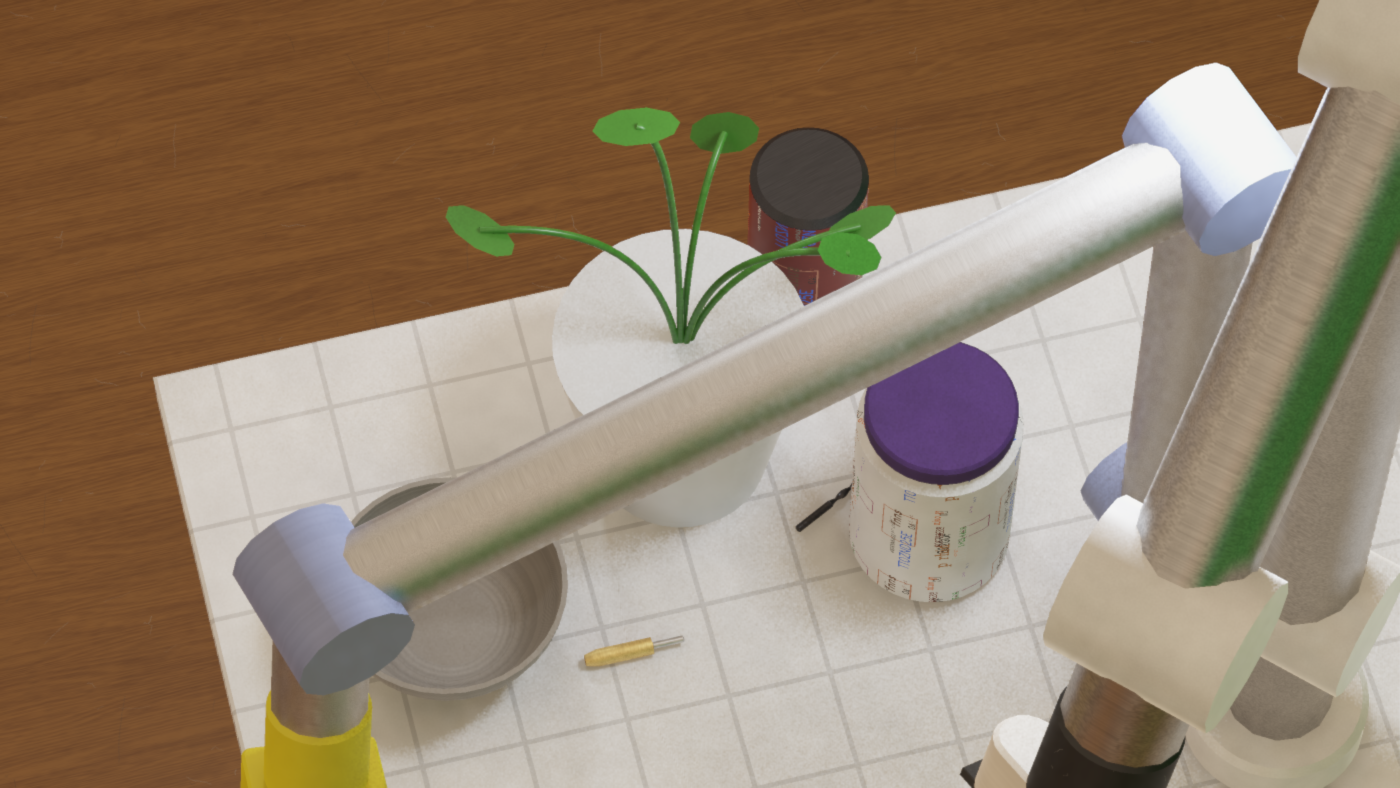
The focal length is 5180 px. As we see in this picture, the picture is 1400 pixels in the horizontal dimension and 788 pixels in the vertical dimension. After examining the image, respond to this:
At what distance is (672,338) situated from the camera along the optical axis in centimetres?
279.7

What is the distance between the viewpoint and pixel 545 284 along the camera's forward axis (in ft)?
13.005

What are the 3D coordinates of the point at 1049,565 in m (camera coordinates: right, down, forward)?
(0.194, 0.095, 2.879)

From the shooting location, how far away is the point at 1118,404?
2929 millimetres

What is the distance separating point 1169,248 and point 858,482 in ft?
1.224

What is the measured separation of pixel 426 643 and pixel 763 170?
32.0 cm

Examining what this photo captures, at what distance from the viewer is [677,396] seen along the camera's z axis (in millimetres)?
2413

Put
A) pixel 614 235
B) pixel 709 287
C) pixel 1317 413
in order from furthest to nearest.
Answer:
pixel 614 235 > pixel 709 287 > pixel 1317 413

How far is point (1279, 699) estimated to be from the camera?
274.7cm

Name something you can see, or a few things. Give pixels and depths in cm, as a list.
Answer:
- plug (627, 651): 284.2 cm

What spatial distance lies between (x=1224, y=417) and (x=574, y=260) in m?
1.771

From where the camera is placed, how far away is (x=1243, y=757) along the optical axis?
2785 millimetres

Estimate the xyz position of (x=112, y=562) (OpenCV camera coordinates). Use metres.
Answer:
(-0.436, 0.125, 3.847)

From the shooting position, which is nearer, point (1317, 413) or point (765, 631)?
point (1317, 413)

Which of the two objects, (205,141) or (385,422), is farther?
(205,141)

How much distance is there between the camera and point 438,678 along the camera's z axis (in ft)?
9.308

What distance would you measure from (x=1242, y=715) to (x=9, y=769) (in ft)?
4.148

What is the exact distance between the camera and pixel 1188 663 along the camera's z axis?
7.393 feet
